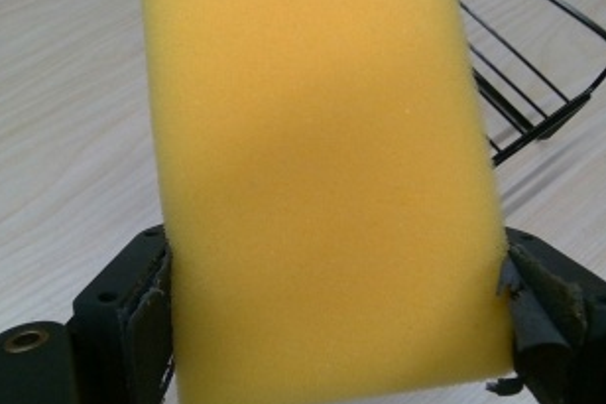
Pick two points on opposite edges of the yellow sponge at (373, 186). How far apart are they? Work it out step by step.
True size ≈ 6.9 cm
Opposite edges: (163, 206), (492, 175)
Size in pixels = sqrt((492 - 163)^2 + (206 - 175)^2) = 330 px
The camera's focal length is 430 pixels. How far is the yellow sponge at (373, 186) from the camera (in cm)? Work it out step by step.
Distance = focal length * true size / size in pixels = 430 * 6.9 / 330 = 9.0 cm
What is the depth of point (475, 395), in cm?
20.2
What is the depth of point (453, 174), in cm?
8.7
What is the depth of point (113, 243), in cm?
22.3
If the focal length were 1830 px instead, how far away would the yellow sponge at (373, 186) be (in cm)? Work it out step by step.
Distance = focal length * true size / size in pixels = 1830 * 6.9 / 330 = 38.3 cm
